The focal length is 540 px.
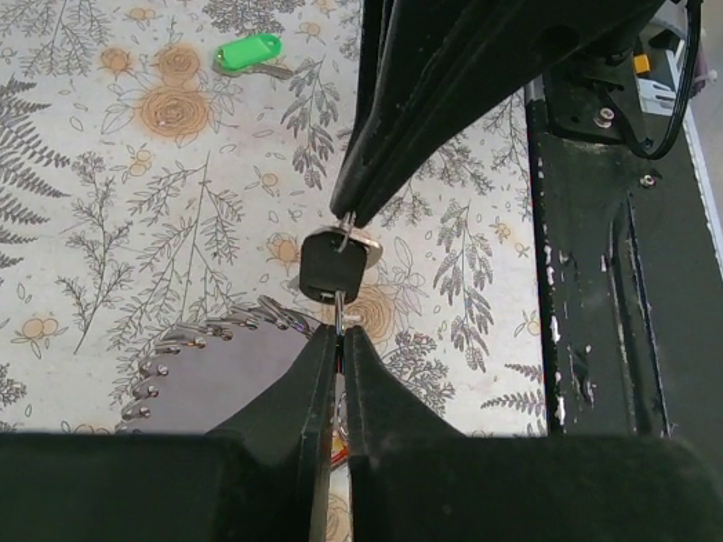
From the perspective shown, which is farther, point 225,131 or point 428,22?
point 225,131

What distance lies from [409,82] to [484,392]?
0.205m

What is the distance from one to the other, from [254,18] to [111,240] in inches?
7.64

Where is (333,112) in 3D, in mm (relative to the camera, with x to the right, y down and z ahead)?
(-19, -104, 351)

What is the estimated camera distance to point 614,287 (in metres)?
0.329

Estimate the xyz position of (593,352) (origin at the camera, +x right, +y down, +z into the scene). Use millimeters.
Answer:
(133, 47, 308)

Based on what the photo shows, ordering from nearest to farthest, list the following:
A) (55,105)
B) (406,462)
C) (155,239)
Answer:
(406,462), (155,239), (55,105)

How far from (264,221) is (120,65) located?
0.146 m

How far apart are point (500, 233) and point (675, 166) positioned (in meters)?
0.150

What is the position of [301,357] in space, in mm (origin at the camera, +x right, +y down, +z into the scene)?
(-13, 19, 117)

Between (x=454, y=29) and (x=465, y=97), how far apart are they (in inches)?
0.63

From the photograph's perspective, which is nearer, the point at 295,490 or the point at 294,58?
the point at 295,490

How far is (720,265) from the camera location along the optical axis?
348mm

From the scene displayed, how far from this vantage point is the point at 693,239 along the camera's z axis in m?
0.352

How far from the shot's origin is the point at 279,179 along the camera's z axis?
0.322m

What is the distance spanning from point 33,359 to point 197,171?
0.133 m

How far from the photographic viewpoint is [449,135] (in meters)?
0.131

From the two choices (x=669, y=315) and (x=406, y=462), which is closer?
(x=406, y=462)

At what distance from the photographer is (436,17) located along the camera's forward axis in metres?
0.109

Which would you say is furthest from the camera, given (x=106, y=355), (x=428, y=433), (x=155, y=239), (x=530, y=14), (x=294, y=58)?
(x=294, y=58)

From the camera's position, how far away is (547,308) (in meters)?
0.316

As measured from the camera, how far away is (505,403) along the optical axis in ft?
0.941

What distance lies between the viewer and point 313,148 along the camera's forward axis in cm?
33.6
